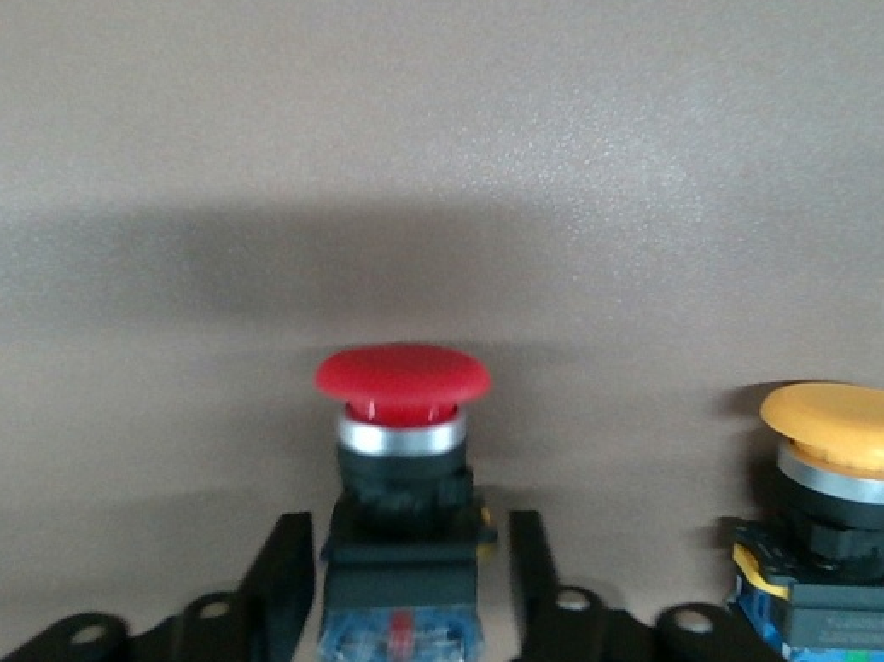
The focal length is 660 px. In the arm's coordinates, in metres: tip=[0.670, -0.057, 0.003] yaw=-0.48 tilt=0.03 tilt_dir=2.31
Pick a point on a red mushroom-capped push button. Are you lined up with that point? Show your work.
Red mushroom-capped push button: pixel (403, 481)
Where the gripper would land: (409, 545)
Offset right in the picture ≈ 0.001 m
Offset up in the picture ≈ 0.026 m
Picture right, in the arm's axes = (cos(yaw), sin(yaw)) = (cos(-0.48), sin(-0.48)) = (0.887, -0.462)
Picture up, in the arm's axes = (-sin(yaw), cos(yaw)) = (0.462, 0.887)
Move = offset right · picture right + offset up · picture up = 0.001 · (0.887, -0.462) + 0.026 · (0.462, 0.887) = (0.013, 0.023) m
New position = tip + move = (0.670, -0.057) + (0.013, 0.023) = (0.683, -0.034) m
Distance to move = √(0.013² + 0.023²) = 0.026 m
Lined up (within 0.02 m)? 0.026 ≥ 0.02, so no
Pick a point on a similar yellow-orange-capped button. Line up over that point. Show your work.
Similar yellow-orange-capped button: pixel (855, 516)
Where the gripper would land: (409, 545)
Offset right in the picture ≈ 0.096 m
Offset up in the picture ≈ 0.016 m
Picture right, in the arm's axes = (cos(yaw), sin(yaw)) = (cos(-0.48), sin(-0.48)) = (0.887, -0.462)
Picture up, in the arm's axes = (-sin(yaw), cos(yaw)) = (0.462, 0.887)
Move = offset right · picture right + offset up · picture up = 0.096 · (0.887, -0.462) + 0.016 · (0.462, 0.887) = (0.093, -0.030) m
New position = tip + move = (0.670, -0.057) + (0.093, -0.030) = (0.763, -0.087) m
Distance to move = √(0.093² + (-0.030)²) = 0.098 m
Lined up already (within 0.02 m)? 0.098 ≥ 0.02, so no
